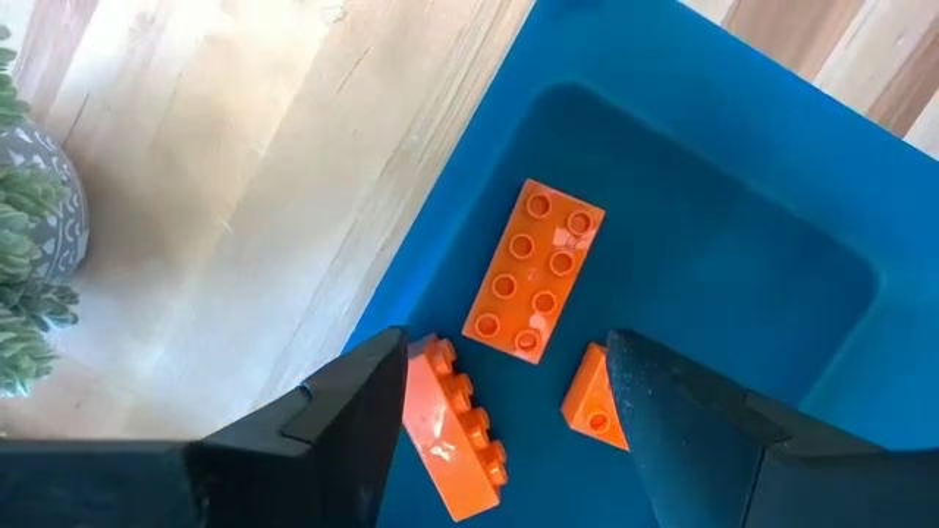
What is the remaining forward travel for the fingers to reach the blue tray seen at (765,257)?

around 8.9 centimeters

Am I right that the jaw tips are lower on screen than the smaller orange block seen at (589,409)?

no

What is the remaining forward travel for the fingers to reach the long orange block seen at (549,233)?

around 7.3 centimeters

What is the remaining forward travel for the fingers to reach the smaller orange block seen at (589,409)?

around 5.6 centimeters

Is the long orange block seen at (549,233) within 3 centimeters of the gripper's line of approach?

yes

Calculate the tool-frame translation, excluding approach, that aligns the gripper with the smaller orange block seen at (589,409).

right by 3.4 centimeters, then down by 5.8 centimeters

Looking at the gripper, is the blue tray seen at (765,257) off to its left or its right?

right

